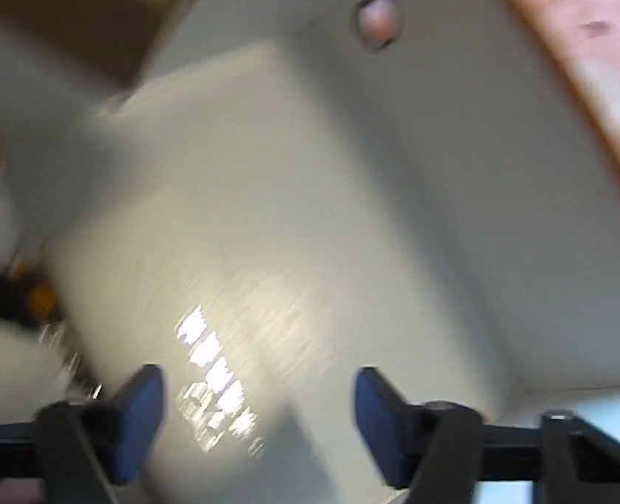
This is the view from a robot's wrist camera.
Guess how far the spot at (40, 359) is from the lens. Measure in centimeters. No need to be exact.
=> 16cm
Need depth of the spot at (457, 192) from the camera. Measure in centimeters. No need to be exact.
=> 22cm
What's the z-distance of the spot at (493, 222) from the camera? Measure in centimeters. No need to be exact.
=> 21cm
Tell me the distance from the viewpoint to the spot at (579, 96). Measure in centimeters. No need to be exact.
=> 15cm
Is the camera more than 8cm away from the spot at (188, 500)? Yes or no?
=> yes
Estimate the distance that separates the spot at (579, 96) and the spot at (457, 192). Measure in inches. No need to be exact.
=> 3in
